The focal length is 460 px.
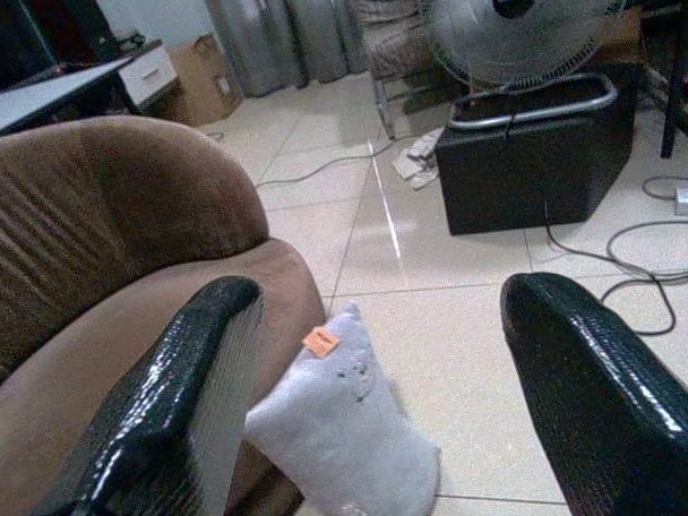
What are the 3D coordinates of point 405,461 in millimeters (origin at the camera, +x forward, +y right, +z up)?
(742, 98, -324)

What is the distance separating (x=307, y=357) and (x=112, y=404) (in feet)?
2.135

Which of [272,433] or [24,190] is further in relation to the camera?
[24,190]

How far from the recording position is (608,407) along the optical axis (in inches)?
2.54

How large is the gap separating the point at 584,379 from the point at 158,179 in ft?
3.136

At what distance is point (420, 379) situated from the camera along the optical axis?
3.367 ft

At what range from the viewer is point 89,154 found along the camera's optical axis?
94.3 centimetres

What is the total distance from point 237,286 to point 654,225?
135.1 centimetres

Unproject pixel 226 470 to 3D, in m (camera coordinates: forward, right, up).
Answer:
(0.077, -0.019, -0.035)

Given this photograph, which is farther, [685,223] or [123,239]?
[685,223]

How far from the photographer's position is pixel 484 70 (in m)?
1.156

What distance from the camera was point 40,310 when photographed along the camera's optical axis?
0.925 m

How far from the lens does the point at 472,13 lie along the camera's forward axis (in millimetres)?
1076

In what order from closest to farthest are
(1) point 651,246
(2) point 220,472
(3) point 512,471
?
1. (2) point 220,472
2. (3) point 512,471
3. (1) point 651,246

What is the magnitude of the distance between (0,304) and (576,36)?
1.326 meters

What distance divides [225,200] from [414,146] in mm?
1025

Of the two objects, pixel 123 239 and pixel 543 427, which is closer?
pixel 543 427

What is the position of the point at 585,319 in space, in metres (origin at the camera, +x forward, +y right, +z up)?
(0.076, 0.039, -0.010)

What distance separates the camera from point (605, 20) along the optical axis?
1.013 meters

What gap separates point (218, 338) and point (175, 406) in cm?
1.4

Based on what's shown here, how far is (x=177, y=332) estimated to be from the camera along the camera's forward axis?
7.5 cm

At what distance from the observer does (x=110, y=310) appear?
931 mm

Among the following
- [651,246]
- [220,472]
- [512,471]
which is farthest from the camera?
[651,246]
